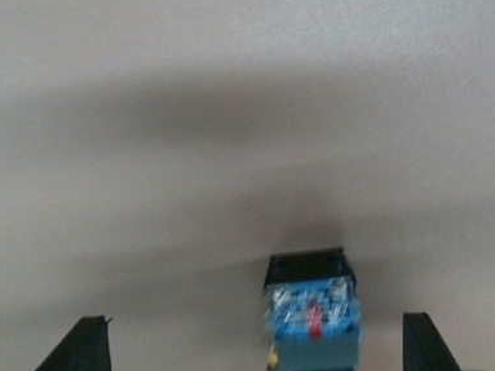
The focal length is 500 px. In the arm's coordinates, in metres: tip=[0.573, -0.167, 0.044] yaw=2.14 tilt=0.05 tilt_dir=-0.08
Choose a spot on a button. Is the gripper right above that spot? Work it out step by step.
Button: pixel (315, 326)
Where the gripper would land: (263, 278)
Offset right in the picture ≈ 0.020 m
Offset up in the picture ≈ -0.013 m
Picture right, in the arm's axes = (cos(yaw), sin(yaw)) = (cos(2.14), sin(2.14)) = (-0.539, 0.842)
Picture up, in the arm's axes = (-sin(yaw), cos(yaw)) = (-0.842, -0.539)
Move = offset right · picture right + offset up · picture up = 0.020 · (-0.539, 0.842) + (-0.013) · (-0.842, -0.539) = (0.000, 0.024) m
Goal = tip + move = (0.573, -0.167) + (0.000, 0.024) = (0.573, -0.143) m
Distance to move = √(0.000² + 0.024²) = 0.024 m
Lined up (within 0.02 m)? 0.024 ≥ 0.02, so no
